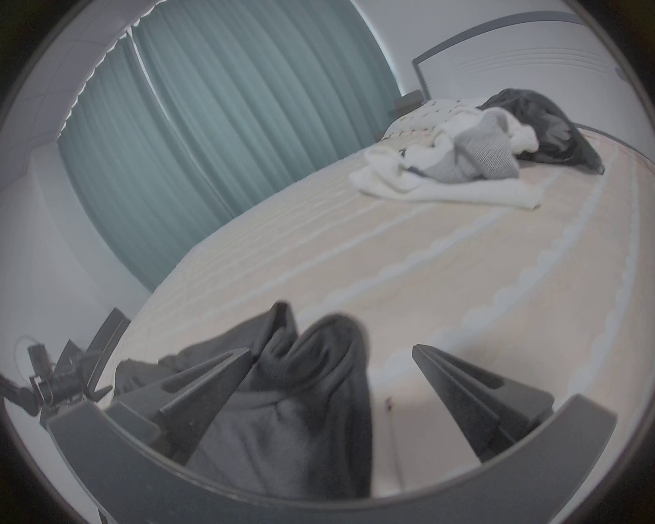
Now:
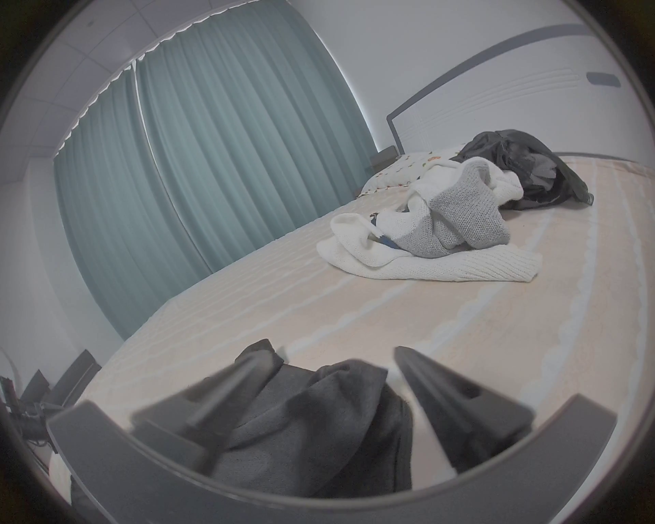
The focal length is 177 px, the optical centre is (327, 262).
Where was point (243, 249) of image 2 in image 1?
[262, 192]
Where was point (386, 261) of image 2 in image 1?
[414, 186]
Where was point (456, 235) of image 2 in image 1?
[475, 167]
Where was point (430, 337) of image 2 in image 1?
[451, 236]
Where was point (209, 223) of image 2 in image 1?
[228, 170]
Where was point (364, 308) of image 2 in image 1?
[396, 220]
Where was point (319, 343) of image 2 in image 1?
[360, 244]
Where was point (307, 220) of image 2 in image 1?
[327, 164]
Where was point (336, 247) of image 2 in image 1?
[370, 174]
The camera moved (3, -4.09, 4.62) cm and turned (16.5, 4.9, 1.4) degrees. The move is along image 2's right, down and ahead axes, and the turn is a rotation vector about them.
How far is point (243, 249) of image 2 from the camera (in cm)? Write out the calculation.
In image 1: (262, 192)
Lens distortion: small
Corrected for the turn = (262, 192) rotated by (-16.5, -4.9, -1.4) degrees = (248, 247)
Disparity in x = 248 - 243 = 5 px, too small to triangulate
Depth ≈ 133.2 cm
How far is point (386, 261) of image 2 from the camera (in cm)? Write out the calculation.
In image 1: (414, 186)
Lens distortion: too large to triangulate
Depth ≈ 21.7 cm
